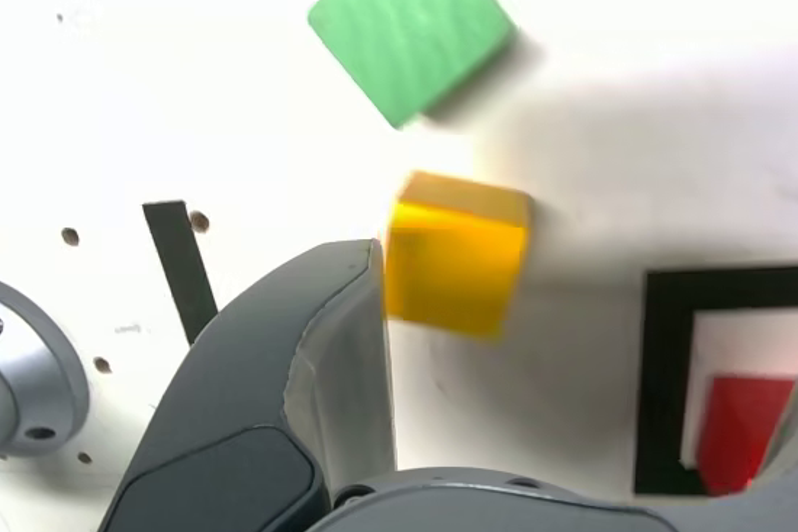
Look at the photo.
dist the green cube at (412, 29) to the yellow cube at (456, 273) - 69 mm
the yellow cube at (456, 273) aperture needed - 40 mm
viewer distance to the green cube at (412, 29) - 144 mm
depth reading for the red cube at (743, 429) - 183 mm
